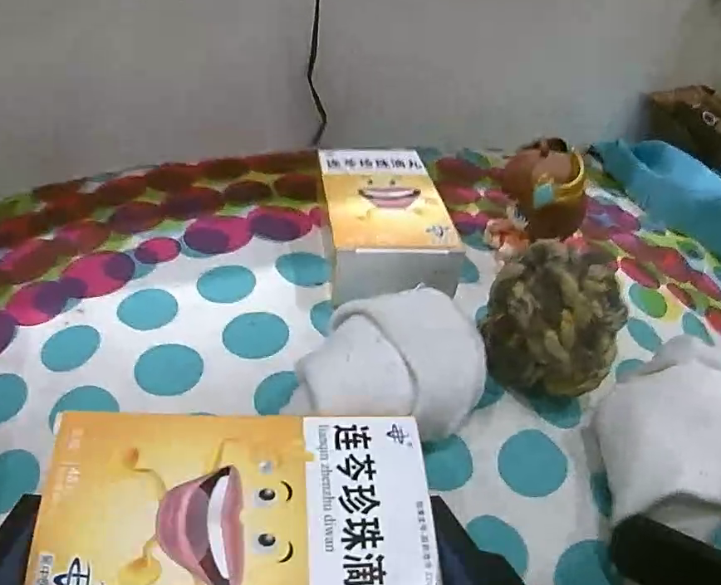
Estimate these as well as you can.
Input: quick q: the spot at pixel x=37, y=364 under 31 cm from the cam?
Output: Yes.
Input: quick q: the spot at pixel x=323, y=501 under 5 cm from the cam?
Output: No.
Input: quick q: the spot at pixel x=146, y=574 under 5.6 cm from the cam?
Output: No.
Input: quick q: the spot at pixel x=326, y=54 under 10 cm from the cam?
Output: No.
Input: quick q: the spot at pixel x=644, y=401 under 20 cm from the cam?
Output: Yes.
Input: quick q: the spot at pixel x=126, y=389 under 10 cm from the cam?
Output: No.
